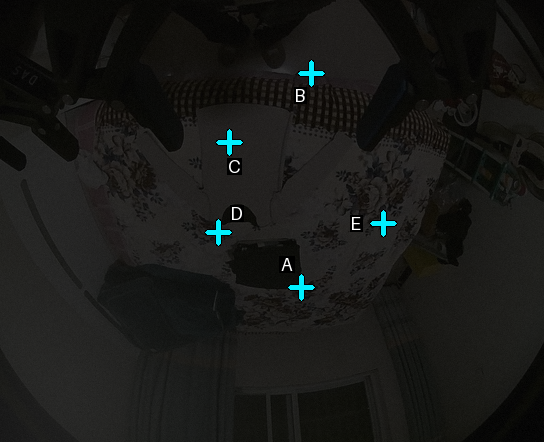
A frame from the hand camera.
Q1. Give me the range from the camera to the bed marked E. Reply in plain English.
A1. About 93.3 cm.

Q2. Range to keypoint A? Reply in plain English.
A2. 118.3 cm.

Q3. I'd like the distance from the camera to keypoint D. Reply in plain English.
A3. 94.1 cm from the camera.

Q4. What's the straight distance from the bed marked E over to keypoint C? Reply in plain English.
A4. My estimate is 80.9 cm.

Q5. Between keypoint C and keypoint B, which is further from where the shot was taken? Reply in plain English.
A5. Keypoint B, it's more distant.

